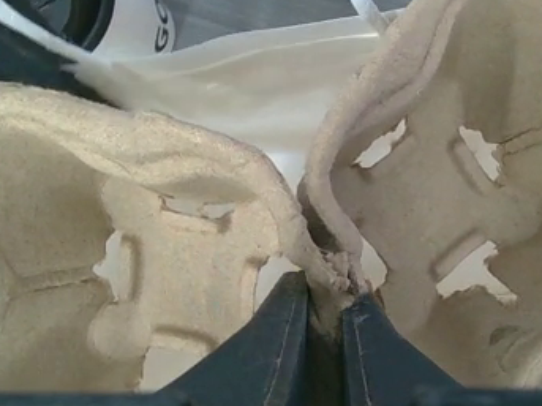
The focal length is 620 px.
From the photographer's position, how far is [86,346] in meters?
0.180

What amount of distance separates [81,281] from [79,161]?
0.146ft

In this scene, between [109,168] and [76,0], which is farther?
[76,0]

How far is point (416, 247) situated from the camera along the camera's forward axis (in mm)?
168

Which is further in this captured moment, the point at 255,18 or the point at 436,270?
the point at 255,18

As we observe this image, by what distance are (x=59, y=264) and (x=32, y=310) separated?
13mm

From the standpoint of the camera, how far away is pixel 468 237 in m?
0.173

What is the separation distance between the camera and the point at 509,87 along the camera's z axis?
153 mm

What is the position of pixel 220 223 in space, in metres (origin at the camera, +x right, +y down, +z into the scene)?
(-0.012, 0.005, 0.156)

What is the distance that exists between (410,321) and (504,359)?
0.091 ft

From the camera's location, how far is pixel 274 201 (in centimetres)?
12.6

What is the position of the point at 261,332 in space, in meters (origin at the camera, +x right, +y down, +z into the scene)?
(-0.001, 0.022, 0.106)

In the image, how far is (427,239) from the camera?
0.169 meters

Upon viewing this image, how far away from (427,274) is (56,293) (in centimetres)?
10.2

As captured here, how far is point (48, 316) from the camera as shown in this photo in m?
0.171

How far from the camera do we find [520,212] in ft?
0.558

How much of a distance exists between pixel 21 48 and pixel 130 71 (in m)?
0.040

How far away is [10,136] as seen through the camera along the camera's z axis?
13.8cm

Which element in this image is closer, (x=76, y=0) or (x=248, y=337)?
(x=248, y=337)

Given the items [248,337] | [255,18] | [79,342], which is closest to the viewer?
[248,337]

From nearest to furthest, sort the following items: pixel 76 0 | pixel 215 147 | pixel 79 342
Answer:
pixel 215 147 < pixel 79 342 < pixel 76 0

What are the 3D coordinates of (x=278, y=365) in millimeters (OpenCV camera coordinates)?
(1, 24, 91)

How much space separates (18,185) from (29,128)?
0.065 feet
